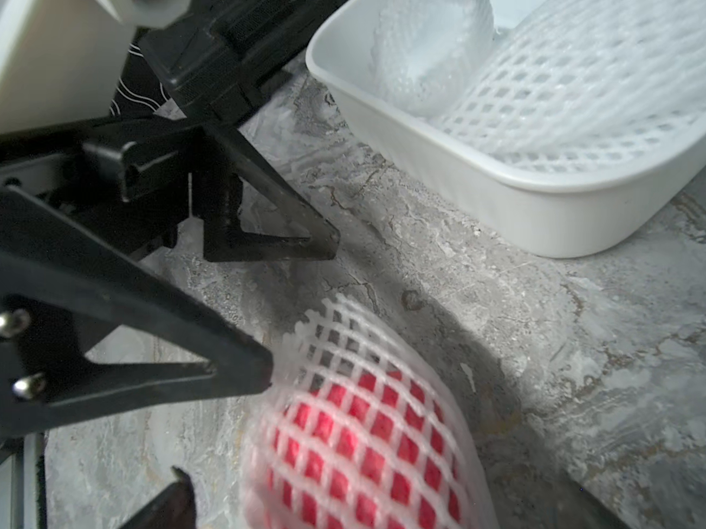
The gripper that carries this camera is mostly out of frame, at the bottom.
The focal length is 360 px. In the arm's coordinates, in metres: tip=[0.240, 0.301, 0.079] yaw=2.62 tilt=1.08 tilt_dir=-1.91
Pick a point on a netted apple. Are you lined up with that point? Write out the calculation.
Netted apple: at (367, 474)
Spot straight below the gripper: (381, 505)
Offset right in the picture ≈ -0.004 m
Offset up in the picture ≈ 0.008 m
Picture right, in the arm's axes = (cos(yaw), sin(yaw)) = (cos(2.62), sin(2.62)) = (-0.867, 0.498)
Picture up, in the arm's axes = (-sin(yaw), cos(yaw)) = (-0.498, -0.867)
Move = offset right × picture right + offset up × picture up = -0.004 × (-0.867, 0.498) + 0.008 × (-0.498, -0.867) = (-0.001, -0.009) m
Target = tip + move = (0.240, 0.301) + (-0.001, -0.009) = (0.239, 0.292) m
Distance to move = √((-0.001)² + (-0.009)²) = 0.009 m
Lined up (within 0.02 m)? 0.009 < 0.02, so yes
